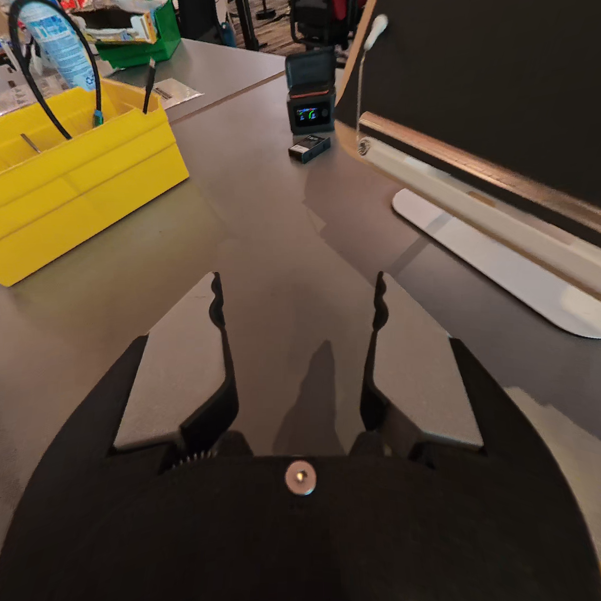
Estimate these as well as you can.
| camera range to pixel <147, 260> (mm) | 310 |
| closer one (pixel <76, 560>, pixel <507, 0>) | pixel <76, 560> |
| viewer distance to pixel <127, 71> (mm) | 818 |
| less depth (pixel <582, 319> vs pixel <384, 330>) | pixel <384, 330> |
| depth of pixel <157, 101> (mm) | 318 |
